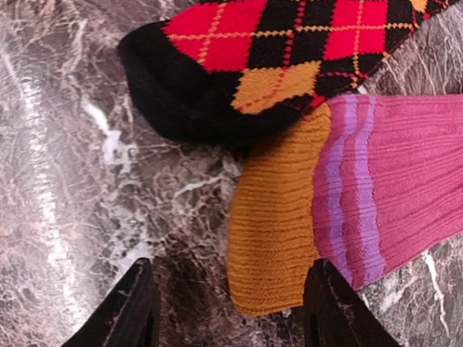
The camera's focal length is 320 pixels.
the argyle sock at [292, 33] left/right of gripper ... right
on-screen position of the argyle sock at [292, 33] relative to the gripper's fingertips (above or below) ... above
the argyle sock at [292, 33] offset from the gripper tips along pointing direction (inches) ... 3.5
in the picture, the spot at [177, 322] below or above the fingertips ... below
